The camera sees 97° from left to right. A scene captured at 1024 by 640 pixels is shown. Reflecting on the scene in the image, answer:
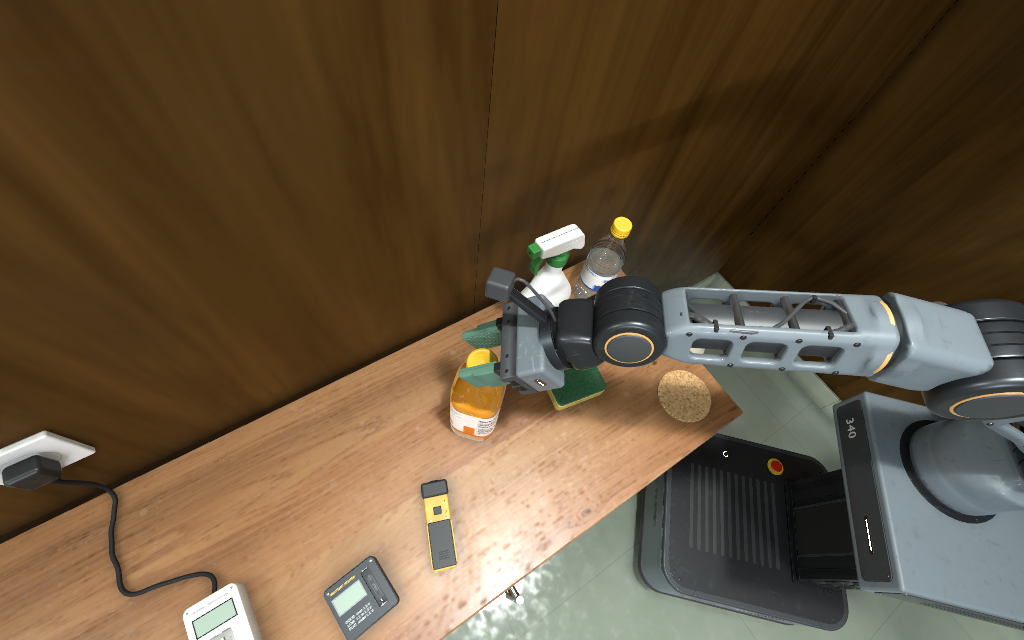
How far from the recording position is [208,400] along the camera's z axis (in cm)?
63.9

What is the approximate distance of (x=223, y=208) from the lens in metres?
0.418

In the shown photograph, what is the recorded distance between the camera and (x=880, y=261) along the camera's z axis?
4.465ft

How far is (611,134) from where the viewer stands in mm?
671

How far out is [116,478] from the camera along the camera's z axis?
0.666 metres

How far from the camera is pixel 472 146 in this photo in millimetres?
532

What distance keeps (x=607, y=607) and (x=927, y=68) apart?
1650mm

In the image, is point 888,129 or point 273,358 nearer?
point 273,358

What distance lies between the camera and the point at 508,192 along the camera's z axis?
64.3cm

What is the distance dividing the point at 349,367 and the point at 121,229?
442mm

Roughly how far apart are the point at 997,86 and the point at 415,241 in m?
1.338

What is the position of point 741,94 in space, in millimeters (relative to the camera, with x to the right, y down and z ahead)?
(403, -396, 795)

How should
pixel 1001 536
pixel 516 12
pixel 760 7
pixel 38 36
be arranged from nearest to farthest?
pixel 38 36 < pixel 516 12 < pixel 760 7 < pixel 1001 536

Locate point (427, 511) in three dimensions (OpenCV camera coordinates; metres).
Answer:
(-0.126, 0.286, 0.675)

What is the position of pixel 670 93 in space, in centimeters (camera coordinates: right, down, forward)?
(23.5, -33.6, 67.1)

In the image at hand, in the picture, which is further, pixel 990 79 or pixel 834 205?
pixel 834 205

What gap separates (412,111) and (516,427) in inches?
20.27

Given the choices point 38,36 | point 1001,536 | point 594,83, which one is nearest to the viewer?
point 38,36

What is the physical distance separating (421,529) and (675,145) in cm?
76.9

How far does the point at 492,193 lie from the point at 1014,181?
50.07 inches

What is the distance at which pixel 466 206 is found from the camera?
2.018 ft

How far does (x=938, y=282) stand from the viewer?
1.259 metres

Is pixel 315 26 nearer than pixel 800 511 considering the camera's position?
Yes
